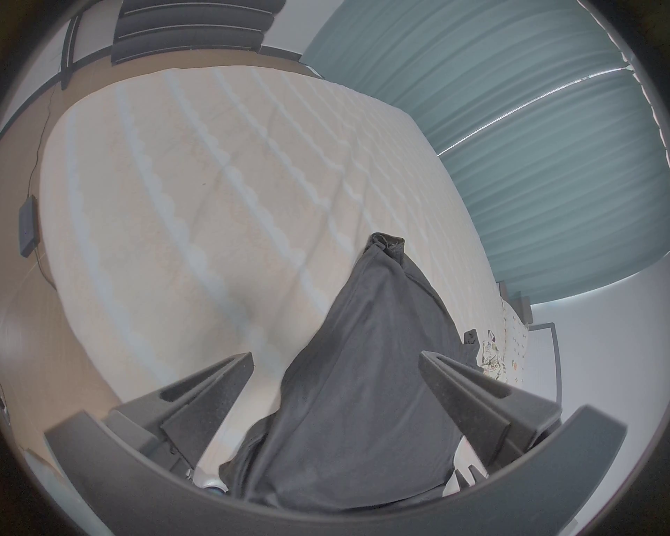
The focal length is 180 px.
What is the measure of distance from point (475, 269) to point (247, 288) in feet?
2.91

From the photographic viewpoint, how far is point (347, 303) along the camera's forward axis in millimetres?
202

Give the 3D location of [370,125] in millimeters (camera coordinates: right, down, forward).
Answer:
(98, -396, 416)

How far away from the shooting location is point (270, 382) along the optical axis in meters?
0.14

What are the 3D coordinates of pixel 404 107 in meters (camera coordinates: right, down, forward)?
(0.555, -1.281, 1.091)

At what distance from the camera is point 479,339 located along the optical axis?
0.53 meters

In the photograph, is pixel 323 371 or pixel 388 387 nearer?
pixel 323 371

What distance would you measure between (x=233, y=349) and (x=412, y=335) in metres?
0.25

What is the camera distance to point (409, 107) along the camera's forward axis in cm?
106.5

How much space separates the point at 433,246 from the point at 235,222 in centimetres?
42.4

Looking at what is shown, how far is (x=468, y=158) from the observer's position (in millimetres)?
1041

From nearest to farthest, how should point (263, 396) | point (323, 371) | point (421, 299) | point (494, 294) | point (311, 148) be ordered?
point (263, 396) < point (323, 371) < point (311, 148) < point (421, 299) < point (494, 294)

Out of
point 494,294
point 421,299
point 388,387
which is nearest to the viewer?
point 388,387

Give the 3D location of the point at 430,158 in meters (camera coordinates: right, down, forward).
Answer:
(0.472, -0.542, 0.748)

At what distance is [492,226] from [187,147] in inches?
72.16

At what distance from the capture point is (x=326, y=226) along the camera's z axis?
0.22 metres

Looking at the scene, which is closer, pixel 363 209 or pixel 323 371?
pixel 323 371

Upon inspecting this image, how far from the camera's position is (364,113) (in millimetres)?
423

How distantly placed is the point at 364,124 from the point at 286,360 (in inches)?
21.17

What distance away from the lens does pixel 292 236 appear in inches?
7.37

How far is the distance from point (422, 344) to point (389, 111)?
35.82 inches

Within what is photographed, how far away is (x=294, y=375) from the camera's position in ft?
0.48

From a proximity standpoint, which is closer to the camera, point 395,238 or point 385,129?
point 395,238
